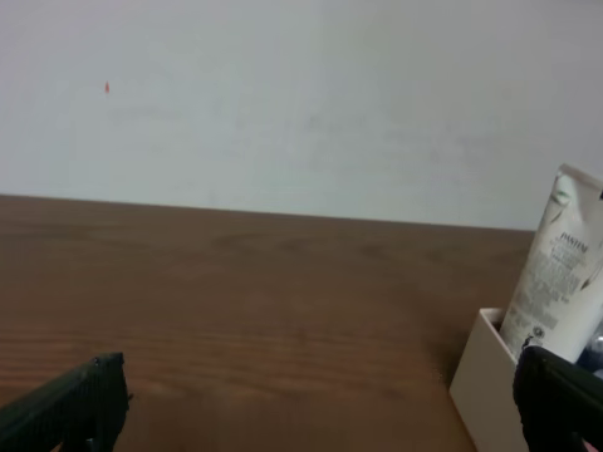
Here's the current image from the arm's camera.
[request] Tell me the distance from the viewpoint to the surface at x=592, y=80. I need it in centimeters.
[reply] 56.8 centimeters.
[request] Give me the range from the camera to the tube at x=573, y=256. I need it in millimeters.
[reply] 245 millimeters.
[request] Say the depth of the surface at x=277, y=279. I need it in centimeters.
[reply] 48.0 centimeters.
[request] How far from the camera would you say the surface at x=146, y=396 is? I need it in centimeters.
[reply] 31.8 centimeters.
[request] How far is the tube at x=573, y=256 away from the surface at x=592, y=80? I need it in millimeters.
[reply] 467 millimeters.
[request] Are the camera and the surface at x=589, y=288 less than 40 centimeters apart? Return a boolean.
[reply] True
